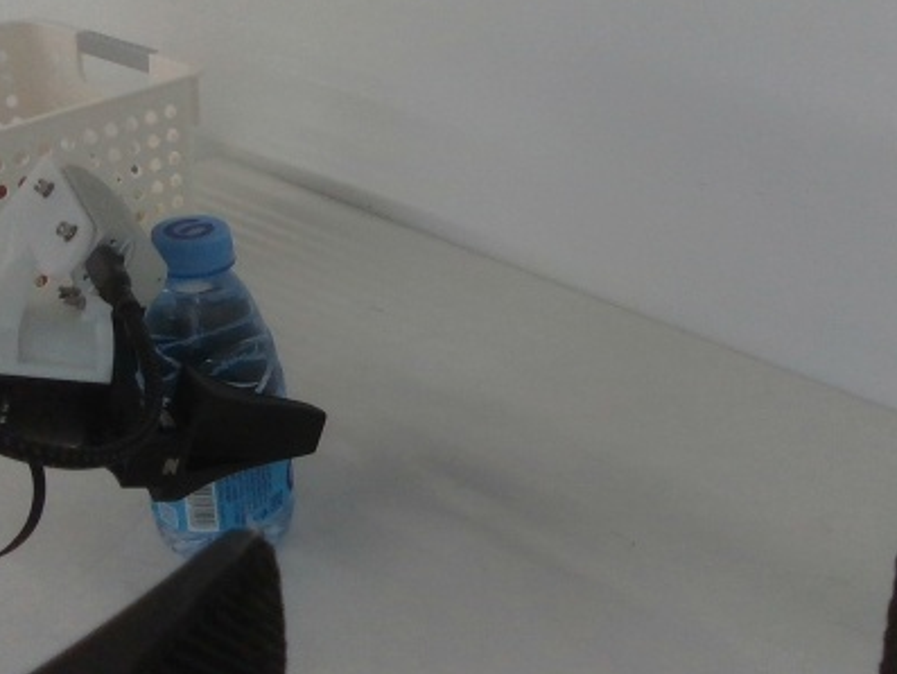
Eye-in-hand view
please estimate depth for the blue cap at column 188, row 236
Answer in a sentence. Its depth is about 16.3 in.
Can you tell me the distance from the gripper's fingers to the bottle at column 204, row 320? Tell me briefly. Estimated at 13.4 in.
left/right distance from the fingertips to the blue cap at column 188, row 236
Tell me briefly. About 5.9 in to the left.
